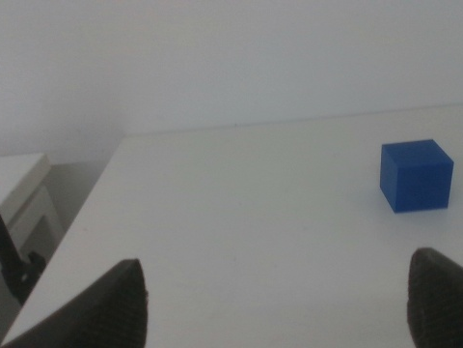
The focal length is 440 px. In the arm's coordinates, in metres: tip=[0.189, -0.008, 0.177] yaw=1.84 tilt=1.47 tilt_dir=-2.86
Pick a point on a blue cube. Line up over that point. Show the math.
Blue cube: pixel (417, 174)
Where the gripper would land: below the picture
Gap right in the picture ≈ 0.118 m
Gap up in the picture ≈ 0.244 m
Picture right, in the arm's axes = (cos(yaw), sin(yaw)) = (cos(1.84), sin(1.84)) = (-0.266, 0.964)
Picture up, in the arm's axes = (-sin(yaw), cos(yaw)) = (-0.964, -0.266)
Move = gap right · picture right + gap up · picture up = 0.118 · (-0.266, 0.964) + 0.244 · (-0.964, -0.266) = (-0.267, 0.049) m
New position = tip + move = (0.189, -0.008) + (-0.267, 0.049) = (-0.078, 0.041) m
Distance to move = √((-0.267)² + 0.049²) = 0.271 m
Lined up already (within 0.02 m)? 0.271 ≥ 0.02, so no
